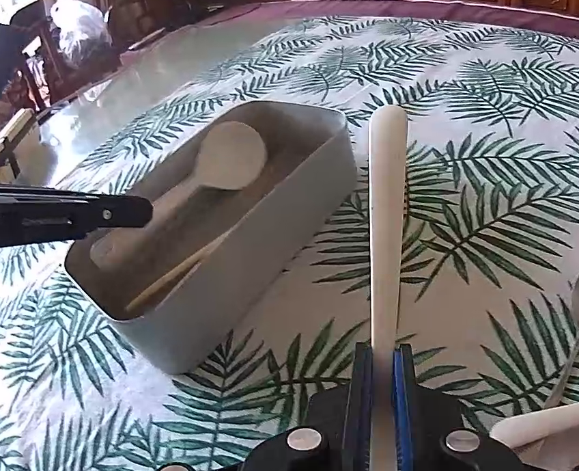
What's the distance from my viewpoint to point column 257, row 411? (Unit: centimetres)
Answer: That's 20.2 cm.
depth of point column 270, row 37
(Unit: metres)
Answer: Point column 270, row 37 sits about 0.681 m away.
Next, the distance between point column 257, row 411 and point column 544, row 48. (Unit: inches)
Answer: Roughly 20.8 in in a straight line.
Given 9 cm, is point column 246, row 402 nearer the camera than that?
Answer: nope
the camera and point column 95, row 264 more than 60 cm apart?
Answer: nope
